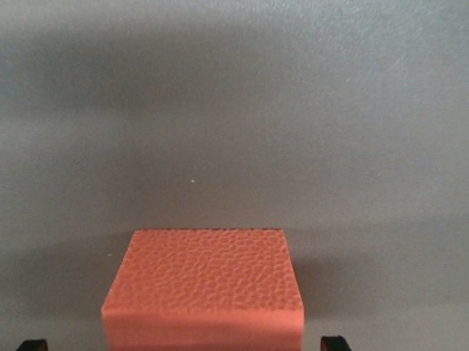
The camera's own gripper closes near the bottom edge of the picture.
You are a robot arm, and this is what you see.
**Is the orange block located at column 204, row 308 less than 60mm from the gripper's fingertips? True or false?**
true

